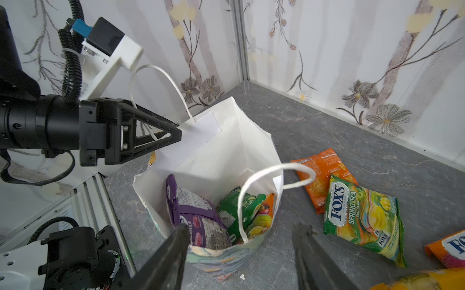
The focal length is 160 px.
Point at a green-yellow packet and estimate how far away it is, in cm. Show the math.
Pixel: (362, 219)
Opposite edges: (359, 245), (378, 193)
Apparent span = √((378 - 359)² + (245 - 193)²) = 55 px
Real span ≈ 12.2 cm
Depth = focal length · real span / apparent span = 160 · 12.2 / 55 = 35.5 cm
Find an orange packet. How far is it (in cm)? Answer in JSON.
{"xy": [327, 164], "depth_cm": 44.1}
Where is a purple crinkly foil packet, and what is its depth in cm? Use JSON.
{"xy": [191, 210], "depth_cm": 25.3}
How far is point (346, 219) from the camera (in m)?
0.354
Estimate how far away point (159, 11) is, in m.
0.498
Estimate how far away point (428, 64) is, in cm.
38.9
